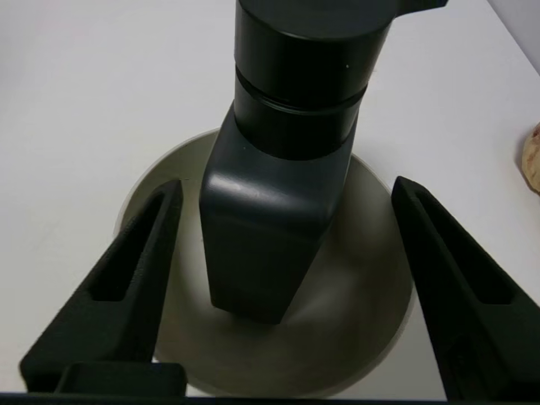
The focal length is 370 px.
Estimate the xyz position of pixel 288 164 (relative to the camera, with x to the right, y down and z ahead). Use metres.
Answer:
(0.005, -0.010, 0.101)

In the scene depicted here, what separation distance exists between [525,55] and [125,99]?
390 millimetres

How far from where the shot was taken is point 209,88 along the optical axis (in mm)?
299

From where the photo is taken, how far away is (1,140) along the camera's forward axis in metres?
0.23

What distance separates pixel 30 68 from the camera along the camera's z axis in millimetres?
273

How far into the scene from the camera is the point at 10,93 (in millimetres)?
256

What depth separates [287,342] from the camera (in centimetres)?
18.9

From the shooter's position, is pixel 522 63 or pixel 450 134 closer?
pixel 450 134

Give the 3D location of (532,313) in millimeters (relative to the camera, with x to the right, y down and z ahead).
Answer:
(55, 24, 79)

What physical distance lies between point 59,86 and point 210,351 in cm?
22.6

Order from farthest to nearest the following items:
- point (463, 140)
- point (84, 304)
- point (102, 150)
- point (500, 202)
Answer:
1. point (463, 140)
2. point (500, 202)
3. point (102, 150)
4. point (84, 304)

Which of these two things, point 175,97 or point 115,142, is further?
point 175,97

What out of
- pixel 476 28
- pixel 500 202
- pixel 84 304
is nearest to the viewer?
pixel 84 304

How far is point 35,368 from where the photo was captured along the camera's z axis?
6.2 cm

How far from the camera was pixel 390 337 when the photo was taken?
15.2 cm

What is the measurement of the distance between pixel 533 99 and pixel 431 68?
96 millimetres

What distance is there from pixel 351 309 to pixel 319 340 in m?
0.02

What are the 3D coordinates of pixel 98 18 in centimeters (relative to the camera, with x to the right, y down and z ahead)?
(-15.4, -16.6, 32.3)

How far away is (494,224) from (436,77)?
15.4cm

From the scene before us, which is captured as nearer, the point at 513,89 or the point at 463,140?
the point at 463,140

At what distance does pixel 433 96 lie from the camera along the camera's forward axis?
0.33 metres

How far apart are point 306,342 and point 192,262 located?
74mm

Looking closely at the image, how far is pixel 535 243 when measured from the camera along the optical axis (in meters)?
0.26
